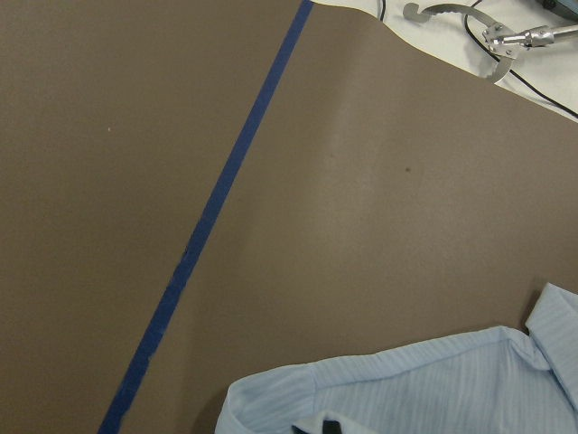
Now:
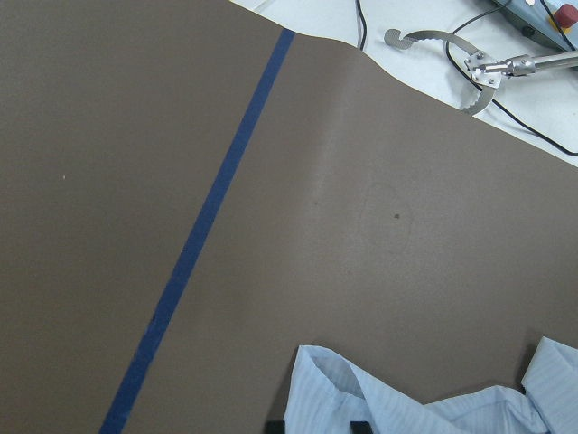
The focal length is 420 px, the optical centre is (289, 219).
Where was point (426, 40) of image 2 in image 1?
[445, 13]
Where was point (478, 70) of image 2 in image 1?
[495, 42]
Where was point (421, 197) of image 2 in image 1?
[432, 153]
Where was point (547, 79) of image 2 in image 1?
[568, 50]
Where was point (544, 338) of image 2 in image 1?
[548, 284]
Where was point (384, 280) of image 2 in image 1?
[394, 227]
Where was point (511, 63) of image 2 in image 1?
[529, 34]
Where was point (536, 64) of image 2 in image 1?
[555, 35]
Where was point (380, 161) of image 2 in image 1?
[393, 119]
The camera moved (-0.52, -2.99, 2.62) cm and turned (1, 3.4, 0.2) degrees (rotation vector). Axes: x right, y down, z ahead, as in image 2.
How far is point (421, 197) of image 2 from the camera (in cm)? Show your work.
Same point in image 1: (432, 153)
Lens distortion: small
With the camera's turn undone = (432, 153) rotated by (-1, -3.4, -0.2) degrees = (404, 161)
Parallax in y = 161 - 197 = -36 px
Pixels from centre = 161 - 219 = -58 px
Depth = (focal length * move down - pixels from centre * move ahead) / parallax = (420 * (-2.99) - (-58) * 2.62) / (-36) = (-1255.8 - (-151.96)) / (-36) = -1103.84 / (-36) = 30.7 cm
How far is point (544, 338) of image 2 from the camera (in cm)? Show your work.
Same point in image 1: (548, 284)
Lens distortion: small
With the camera's turn undone = (548, 284) rotated by (-1, -3.4, -0.2) degrees = (516, 288)
Parallax in y = 288 - 338 = -50 px
Pixels from centre = 288 - 219 = 69 px
Depth = (focal length * move down - pixels from centre * move ahead) / parallax = (420 * (-2.99) - 69 * 2.62) / (-50) = (-1255.8 - 180.78) / (-50) = -1436.58 / (-50) = 28.7 cm
